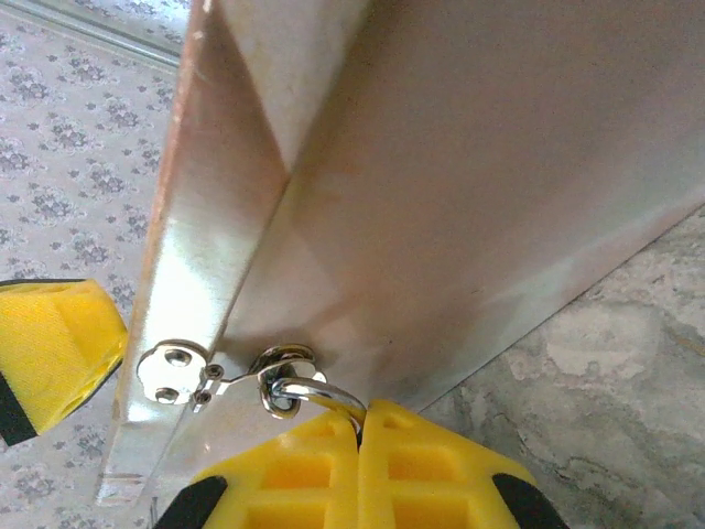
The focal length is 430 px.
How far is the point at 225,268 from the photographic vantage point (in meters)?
0.063

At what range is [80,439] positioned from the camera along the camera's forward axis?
0.643m

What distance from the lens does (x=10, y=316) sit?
5.91 inches

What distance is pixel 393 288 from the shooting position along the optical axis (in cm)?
7.8

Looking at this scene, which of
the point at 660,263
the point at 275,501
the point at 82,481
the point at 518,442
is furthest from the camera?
the point at 82,481

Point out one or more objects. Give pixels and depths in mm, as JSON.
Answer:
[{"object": "padlock", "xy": [322, 389], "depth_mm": 83}, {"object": "pink box", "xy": [441, 187], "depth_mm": 62}, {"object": "small metal hasp", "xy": [182, 369], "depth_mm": 82}]

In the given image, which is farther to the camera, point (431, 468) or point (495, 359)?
point (495, 359)

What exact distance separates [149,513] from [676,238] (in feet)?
2.679

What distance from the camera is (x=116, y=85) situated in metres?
0.709

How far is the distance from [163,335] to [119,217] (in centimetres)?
71.7

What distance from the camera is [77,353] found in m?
0.149

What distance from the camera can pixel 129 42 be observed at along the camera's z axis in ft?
2.316

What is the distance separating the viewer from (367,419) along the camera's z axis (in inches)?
3.26

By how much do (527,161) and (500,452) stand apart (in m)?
0.076

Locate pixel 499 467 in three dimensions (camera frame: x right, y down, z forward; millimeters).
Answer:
(22, 31, 65)

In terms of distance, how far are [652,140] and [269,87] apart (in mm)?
55

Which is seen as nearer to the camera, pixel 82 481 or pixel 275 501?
pixel 275 501

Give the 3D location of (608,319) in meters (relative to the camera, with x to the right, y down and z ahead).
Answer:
(0.052, 0.011, 0.087)
